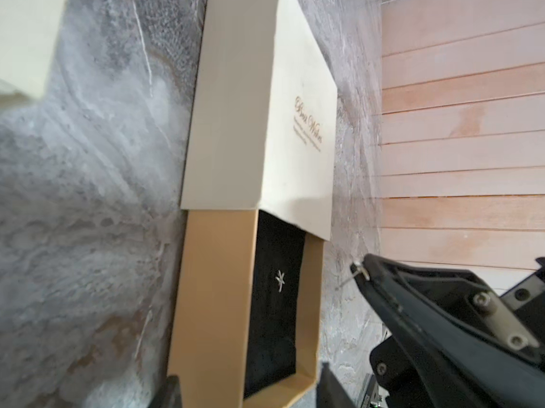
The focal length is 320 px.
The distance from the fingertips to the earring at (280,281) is 0.07 metres.
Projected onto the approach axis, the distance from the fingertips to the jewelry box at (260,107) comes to 0.05 metres.
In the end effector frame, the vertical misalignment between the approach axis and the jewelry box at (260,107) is 0.06 metres up.
